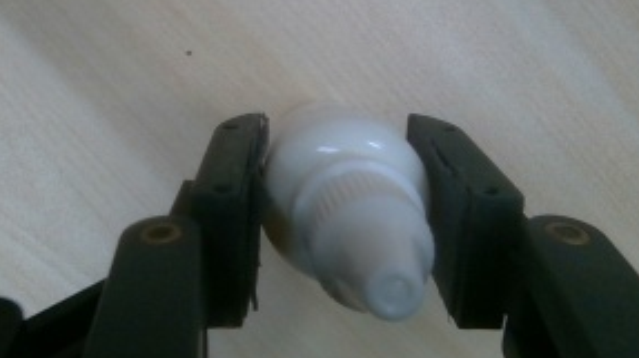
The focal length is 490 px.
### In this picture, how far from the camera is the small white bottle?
7.7 cm

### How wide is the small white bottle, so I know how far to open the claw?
2.7 cm

